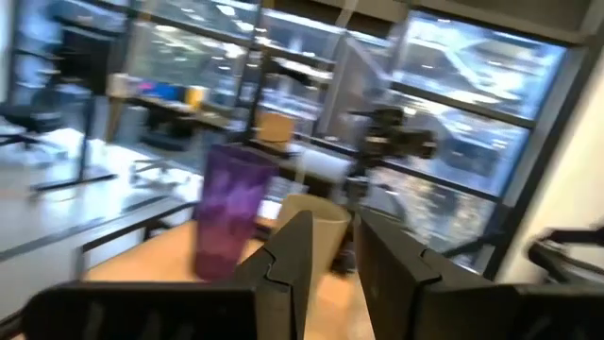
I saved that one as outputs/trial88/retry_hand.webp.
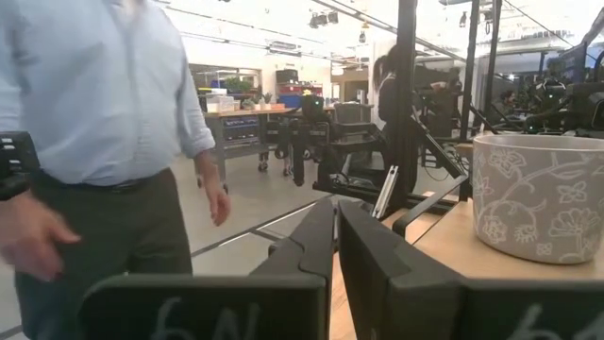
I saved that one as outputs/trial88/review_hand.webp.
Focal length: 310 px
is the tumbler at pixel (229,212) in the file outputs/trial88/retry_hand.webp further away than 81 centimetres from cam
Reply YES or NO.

NO

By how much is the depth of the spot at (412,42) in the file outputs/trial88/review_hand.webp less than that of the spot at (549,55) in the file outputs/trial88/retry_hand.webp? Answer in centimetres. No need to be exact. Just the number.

221

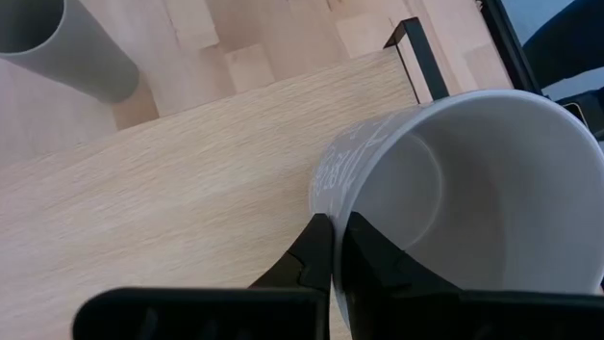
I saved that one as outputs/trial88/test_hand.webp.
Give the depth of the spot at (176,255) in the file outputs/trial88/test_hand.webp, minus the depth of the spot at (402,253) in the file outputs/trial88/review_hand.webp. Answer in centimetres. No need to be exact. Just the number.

14

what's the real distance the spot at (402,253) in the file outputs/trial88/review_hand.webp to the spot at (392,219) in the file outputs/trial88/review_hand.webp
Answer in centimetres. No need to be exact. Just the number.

69

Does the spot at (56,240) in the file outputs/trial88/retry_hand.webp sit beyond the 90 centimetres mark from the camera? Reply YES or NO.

YES

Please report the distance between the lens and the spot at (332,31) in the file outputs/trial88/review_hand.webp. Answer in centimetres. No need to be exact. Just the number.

459

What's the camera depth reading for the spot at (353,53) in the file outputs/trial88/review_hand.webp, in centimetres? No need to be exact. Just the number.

461

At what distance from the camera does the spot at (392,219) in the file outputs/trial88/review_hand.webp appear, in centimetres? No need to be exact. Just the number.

73

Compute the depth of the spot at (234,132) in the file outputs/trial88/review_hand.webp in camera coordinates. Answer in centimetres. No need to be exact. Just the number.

351

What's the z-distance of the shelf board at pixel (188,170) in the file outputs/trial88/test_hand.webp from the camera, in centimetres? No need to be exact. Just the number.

21

